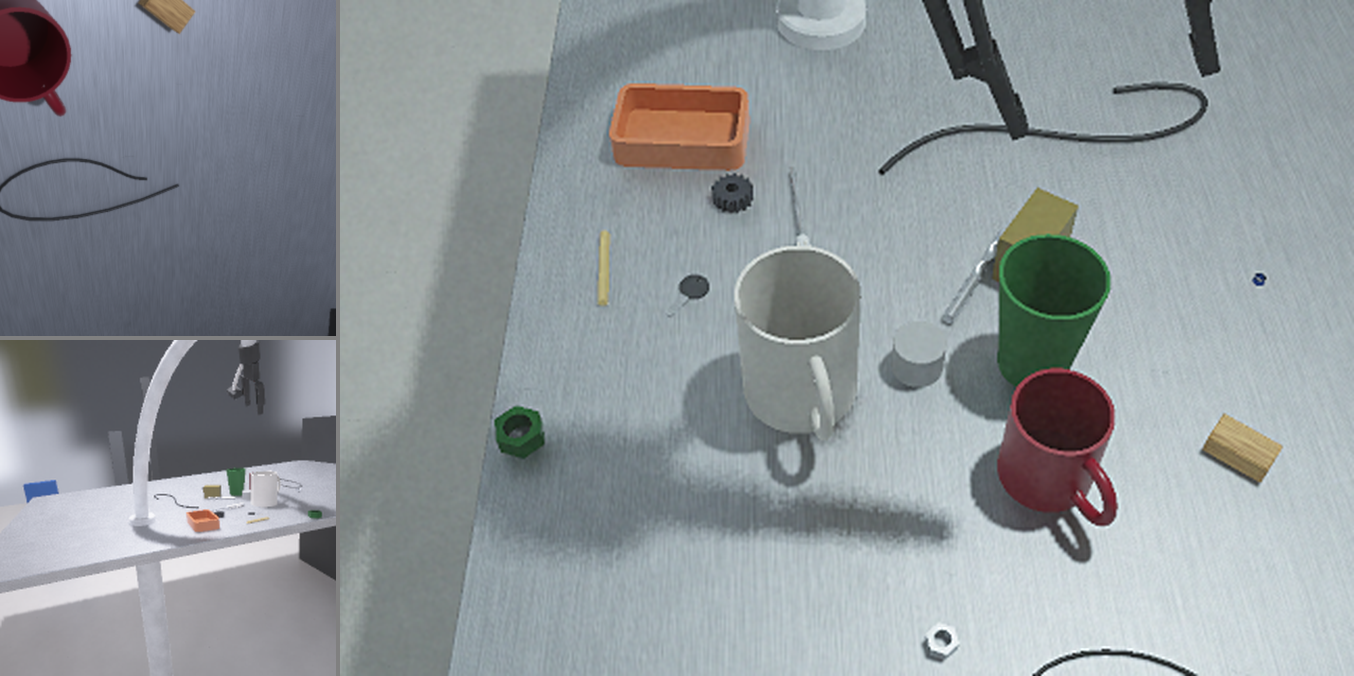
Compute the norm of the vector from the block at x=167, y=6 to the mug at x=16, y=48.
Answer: 5.6 in
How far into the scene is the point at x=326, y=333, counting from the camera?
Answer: 37.0 in
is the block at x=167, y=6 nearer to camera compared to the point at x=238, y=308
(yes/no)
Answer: Yes
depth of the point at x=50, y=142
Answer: 17.2 in
